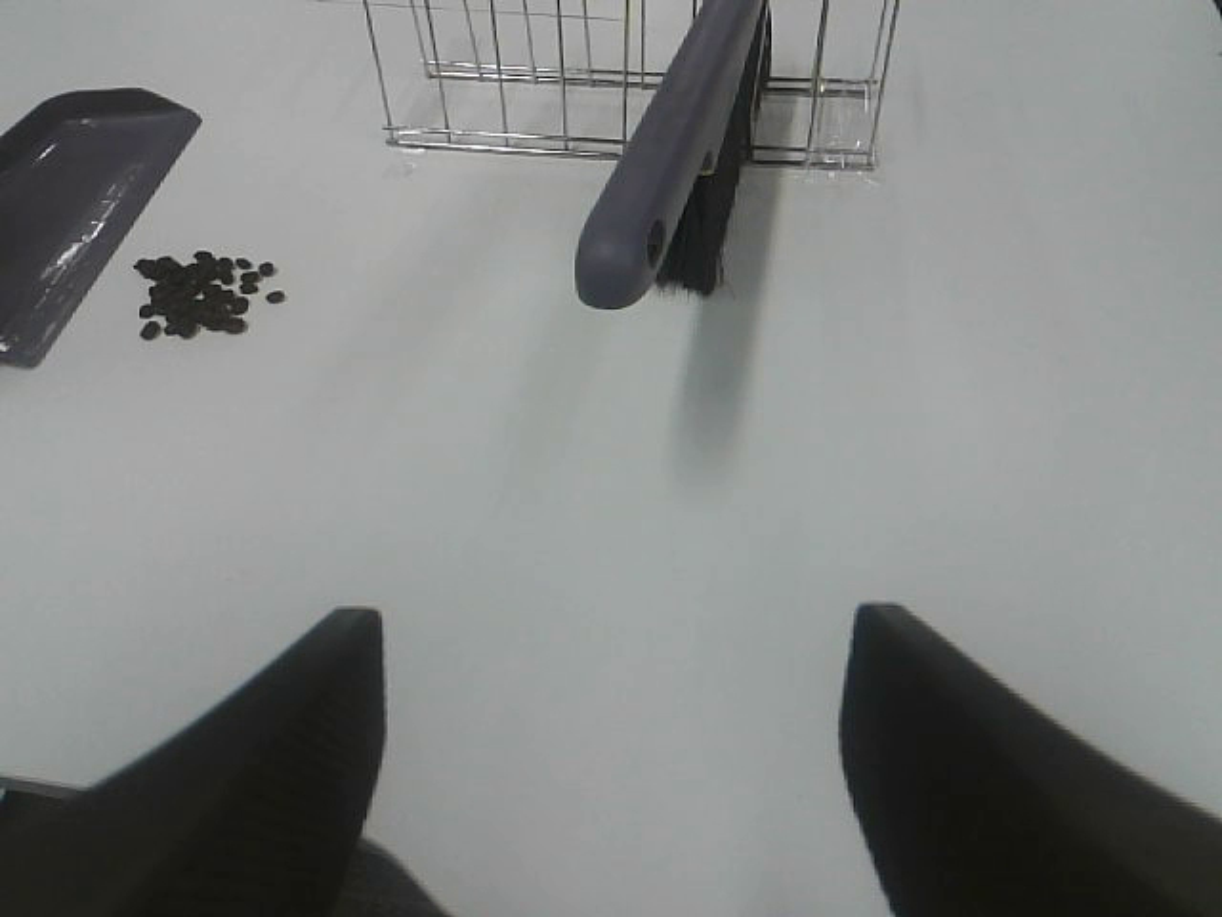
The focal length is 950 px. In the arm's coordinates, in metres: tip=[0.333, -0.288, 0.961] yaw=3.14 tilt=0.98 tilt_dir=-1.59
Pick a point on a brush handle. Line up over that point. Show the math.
Brush handle: at (673, 148)
Going straight down, the gripper lands: below the picture
Gap right in the picture ≈ 0.031 m
Gap up in the picture ≈ 0.253 m
Picture right, in the arm's axes = (cos(yaw), sin(yaw)) = (cos(3.14), sin(3.14)) = (-1.000, 0.002)
Picture up, in the arm's axes = (-sin(yaw), cos(yaw)) = (-0.002, -1.000)
Move = gap right × picture right + gap up × picture up = 0.031 × (-1.000, 0.002) + 0.253 × (-0.002, -1.000) = (-0.032, -0.253) m
Goal = tip + move = (0.333, -0.288) + (-0.032, -0.253) = (0.301, -0.541) m
Length of the move = √((-0.032)² + (-0.253)²) = 0.255 m
Lined up already (within 0.02 m)? 0.255 ≥ 0.02, so no
